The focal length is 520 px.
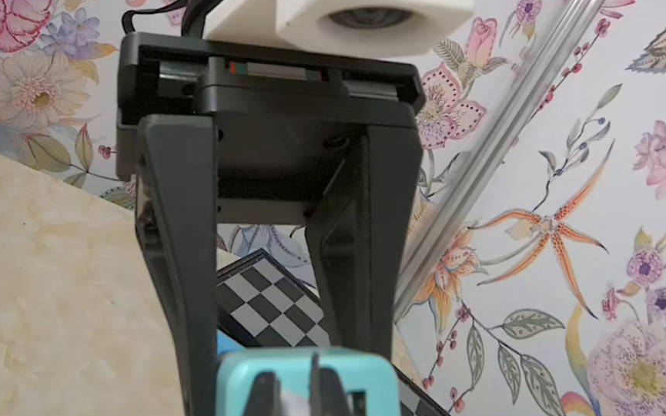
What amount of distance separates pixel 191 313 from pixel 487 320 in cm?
67.7

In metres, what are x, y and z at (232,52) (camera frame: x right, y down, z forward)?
(-0.030, -0.043, 0.146)

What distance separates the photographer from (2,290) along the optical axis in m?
0.475

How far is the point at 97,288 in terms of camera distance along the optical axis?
0.548m

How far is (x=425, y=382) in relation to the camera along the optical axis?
0.813m

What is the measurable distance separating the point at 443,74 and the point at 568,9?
0.208 m

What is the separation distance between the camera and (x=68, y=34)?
63.6 centimetres

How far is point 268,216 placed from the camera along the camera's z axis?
0.609 feet

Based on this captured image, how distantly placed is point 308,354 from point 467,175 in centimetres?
76.4

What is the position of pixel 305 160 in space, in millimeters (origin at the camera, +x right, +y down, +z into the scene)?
(-10, -15, 167)

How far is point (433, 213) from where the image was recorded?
0.875 meters

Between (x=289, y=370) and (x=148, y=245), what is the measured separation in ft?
0.203

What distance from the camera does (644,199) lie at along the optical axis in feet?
2.029

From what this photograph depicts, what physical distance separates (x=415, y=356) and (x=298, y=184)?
2.341 ft

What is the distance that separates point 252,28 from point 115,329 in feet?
1.509

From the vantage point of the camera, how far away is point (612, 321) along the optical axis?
608mm

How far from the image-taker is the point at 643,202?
0.619 m

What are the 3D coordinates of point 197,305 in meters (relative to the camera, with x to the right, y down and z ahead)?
(-0.033, 0.021, 0.127)
